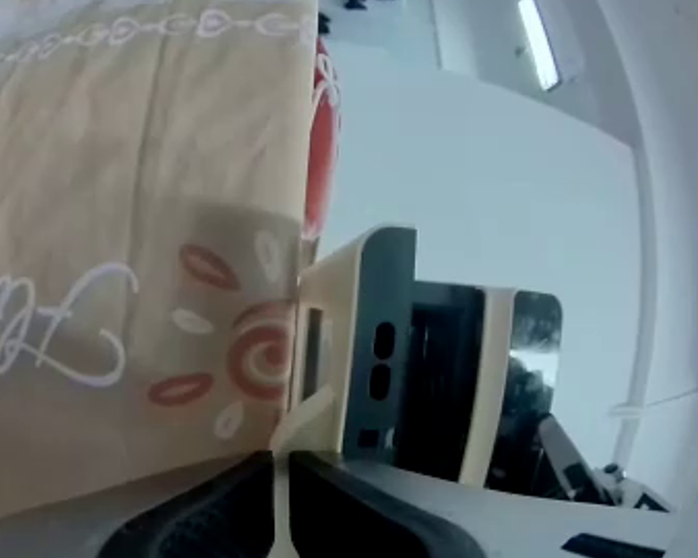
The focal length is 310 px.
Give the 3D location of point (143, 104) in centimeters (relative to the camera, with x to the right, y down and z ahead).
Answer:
(-9.2, -8.6, 11.7)

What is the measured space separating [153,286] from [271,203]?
0.06m

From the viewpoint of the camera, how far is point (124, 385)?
0.361 feet

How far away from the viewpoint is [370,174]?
0.80 metres

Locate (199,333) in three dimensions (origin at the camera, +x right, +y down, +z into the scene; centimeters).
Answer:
(-6.3, 2.4, 12.2)

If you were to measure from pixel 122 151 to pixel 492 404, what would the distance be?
0.34 meters

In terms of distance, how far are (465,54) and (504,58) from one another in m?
0.42

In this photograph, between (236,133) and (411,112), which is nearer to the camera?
(236,133)

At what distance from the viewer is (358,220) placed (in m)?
0.78

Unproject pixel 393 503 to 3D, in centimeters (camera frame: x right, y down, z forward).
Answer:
(1.4, 5.8, 7.2)

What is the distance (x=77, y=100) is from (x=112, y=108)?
23 mm

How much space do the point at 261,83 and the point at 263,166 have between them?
4.3cm

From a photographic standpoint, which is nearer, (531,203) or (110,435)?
(110,435)

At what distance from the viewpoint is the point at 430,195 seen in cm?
83.9

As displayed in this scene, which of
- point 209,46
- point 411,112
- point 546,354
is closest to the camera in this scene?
point 209,46

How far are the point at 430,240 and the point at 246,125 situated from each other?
749 millimetres

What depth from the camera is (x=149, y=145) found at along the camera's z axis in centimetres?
11.8

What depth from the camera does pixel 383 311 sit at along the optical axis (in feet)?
0.38

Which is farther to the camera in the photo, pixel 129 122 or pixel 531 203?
pixel 531 203

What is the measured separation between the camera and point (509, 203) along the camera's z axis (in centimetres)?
91.0

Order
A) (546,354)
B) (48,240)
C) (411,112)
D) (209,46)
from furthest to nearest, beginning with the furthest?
(411,112), (546,354), (209,46), (48,240)

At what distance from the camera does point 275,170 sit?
0.13 m

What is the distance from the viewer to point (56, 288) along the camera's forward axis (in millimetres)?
107
